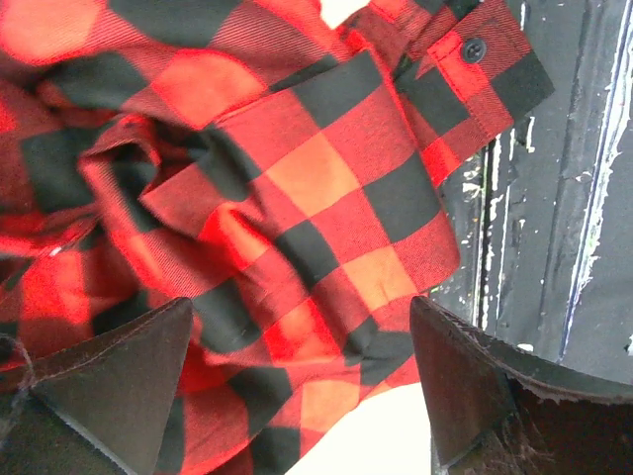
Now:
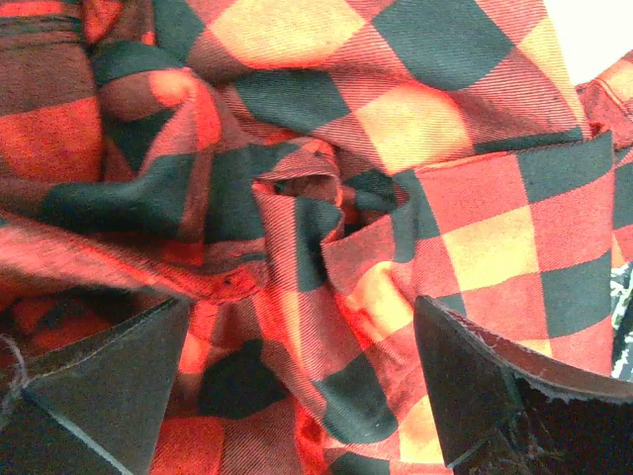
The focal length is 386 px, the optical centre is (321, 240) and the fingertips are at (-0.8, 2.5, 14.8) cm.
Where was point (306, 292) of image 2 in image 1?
[145, 236]
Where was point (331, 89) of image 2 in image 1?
[126, 69]
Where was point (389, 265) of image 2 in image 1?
[231, 206]
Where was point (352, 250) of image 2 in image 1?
[171, 196]
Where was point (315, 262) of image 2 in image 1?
[146, 212]
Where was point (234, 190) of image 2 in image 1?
[51, 169]
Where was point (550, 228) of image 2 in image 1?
[349, 146]
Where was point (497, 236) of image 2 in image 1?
[310, 163]
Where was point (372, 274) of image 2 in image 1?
[218, 215]
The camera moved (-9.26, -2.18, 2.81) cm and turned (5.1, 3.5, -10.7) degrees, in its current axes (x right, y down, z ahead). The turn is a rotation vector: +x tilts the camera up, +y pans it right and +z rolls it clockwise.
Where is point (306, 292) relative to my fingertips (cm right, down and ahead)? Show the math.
Same point in image 1: (145, 236)
Lens distortion: small
Corrected for the turn = (145, 236) rotated by (-5.1, -3.5, 10.7) degrees = (117, 235)
Shift in x = 117 − 306 = -189 px
Pixels from centre = 117 − 321 = -204 px
Depth = (focal length × move right − pixels from centre × move ahead) / shift = (386 × (-9.26) − (-204) × 2.81) / (-189) = (-3574.36 − (-573.24)) / (-189) = -3001.12 / (-189) = 15.9 cm
Right of the camera = (x − centre x) × depth / focal length = (306 − 321) × 15.9 / 386 = -0.6 cm
Down from the camera = (y − centre y) × depth / focal length = (292 − 240) × 15.9 / 386 = 2.1 cm
From the fingertips = (right, down, depth) − fingertips = (-0.6, 2.1, 15.9) − (-0.8, 2.5, 14.8) = (0.2, -0.4, 1.1) cm
Is that point where the fingertips would close? maybe
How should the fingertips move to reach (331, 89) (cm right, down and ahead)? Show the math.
Same point in image 1: (126, 69)
Lens distortion: small
Corrected for the turn = (126, 69) rotated by (-5.1, -3.5, 10.7) degrees = (136, 69)
Shift in x = 136 − 331 = -195 px
Pixels from centre = 136 − 321 = -185 px
Depth = (focal length × move right − pixels from centre × move ahead) / shift = (386 × (-9.26) − (-185) × 2.81) / (-195) = (-3574.36 − (-519.85)) / (-195) = -3054.51 / (-195) = 15.7 cm
Right of the camera = (x − centre x) × depth / focal length = (331 − 321) × 15.7 / 386 = 0.4 cm
Down from the camera = (y − centre y) × depth / focal length = (89 − 240) × 15.7 / 386 = -6.1 cm
From the fingertips = (right, down, depth) − fingertips = (0.4, -6.1, 15.7) − (-0.8, 2.5, 14.8) = (1.2, -8.6, 0.9) cm
Is that point where the fingertips would close? no
